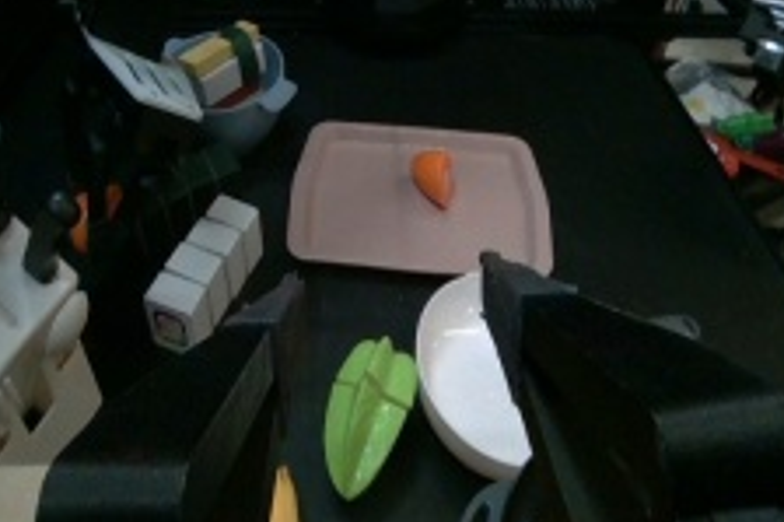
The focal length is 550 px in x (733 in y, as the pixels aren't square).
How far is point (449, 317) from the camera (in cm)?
41.9
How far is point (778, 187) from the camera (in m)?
0.55
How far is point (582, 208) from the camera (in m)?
0.54
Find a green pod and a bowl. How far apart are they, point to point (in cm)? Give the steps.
Green pod: at (372, 411), depth ≈ 34.5 cm
Bowl: at (477, 348), depth ≈ 41.1 cm
Gap across the image ≈ 7.9 cm
Depth gap = 41.1 - 34.5 = 6.6 cm
Distance = √(gap across the image² + depth gap²) = √(7.9² + 6.6²) = 10.3 cm
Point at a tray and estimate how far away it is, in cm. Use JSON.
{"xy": [355, 208], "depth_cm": 52.0}
